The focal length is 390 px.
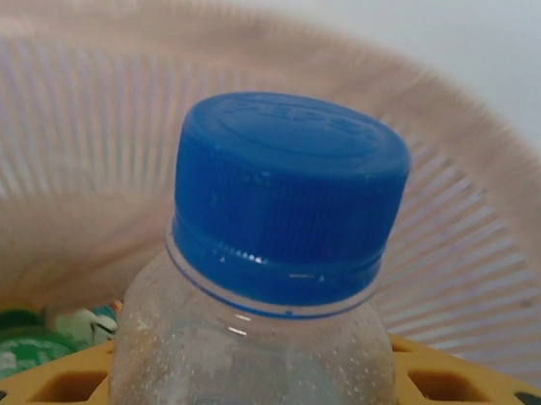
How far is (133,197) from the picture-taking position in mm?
154

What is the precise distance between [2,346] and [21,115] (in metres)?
0.103

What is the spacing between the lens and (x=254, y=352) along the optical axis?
55mm

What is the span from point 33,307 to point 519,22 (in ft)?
1.011

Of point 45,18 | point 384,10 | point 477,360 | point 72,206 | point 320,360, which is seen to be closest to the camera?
point 320,360

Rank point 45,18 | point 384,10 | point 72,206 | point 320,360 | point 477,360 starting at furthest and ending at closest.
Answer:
point 384,10 → point 72,206 → point 477,360 → point 45,18 → point 320,360

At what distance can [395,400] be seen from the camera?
0.063 meters

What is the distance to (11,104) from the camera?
10.9cm

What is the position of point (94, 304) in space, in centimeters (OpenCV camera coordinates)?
(-9.1, 5.2, 19.2)

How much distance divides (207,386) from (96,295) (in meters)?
0.162

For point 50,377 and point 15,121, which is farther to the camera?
point 15,121

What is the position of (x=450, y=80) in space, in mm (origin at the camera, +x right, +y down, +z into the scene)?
(118, -80, 256)

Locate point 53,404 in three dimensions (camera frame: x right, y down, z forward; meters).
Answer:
(-0.035, 0.032, 0.059)

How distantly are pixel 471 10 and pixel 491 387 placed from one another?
0.221 metres

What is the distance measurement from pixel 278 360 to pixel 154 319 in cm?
2.2

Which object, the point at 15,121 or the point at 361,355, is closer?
the point at 361,355

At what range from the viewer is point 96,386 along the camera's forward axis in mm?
69

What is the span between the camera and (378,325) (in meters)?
0.070

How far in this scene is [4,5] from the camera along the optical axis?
0.314 feet

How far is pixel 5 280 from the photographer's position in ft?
0.588

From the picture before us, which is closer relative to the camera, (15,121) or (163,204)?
(15,121)

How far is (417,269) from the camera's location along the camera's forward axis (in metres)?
0.145

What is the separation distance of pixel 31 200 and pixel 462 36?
0.245 metres
